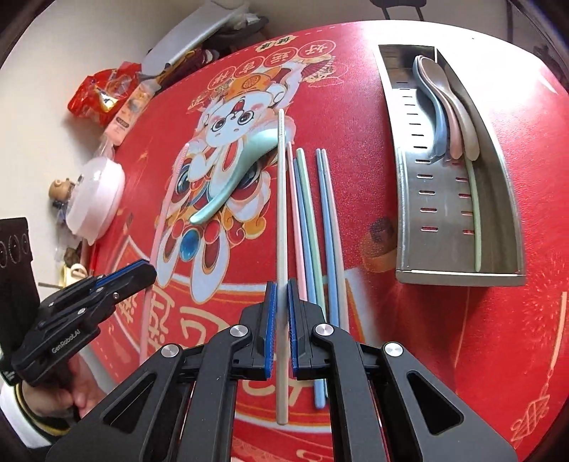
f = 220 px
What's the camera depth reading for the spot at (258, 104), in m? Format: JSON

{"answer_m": 0.279}

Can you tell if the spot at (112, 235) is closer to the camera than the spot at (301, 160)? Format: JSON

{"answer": false}

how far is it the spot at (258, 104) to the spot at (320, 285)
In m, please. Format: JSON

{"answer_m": 0.266}

